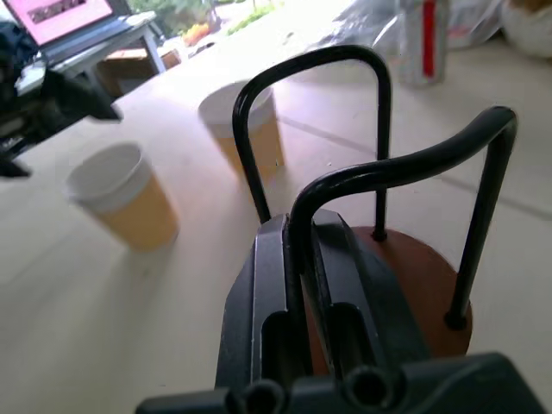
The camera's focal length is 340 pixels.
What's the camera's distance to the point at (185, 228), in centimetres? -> 32.8 centimetres
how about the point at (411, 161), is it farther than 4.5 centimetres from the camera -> yes
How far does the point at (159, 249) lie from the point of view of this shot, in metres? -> 0.315 metres
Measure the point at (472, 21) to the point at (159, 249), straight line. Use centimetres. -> 46.1 centimetres
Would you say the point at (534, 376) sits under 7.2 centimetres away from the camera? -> no
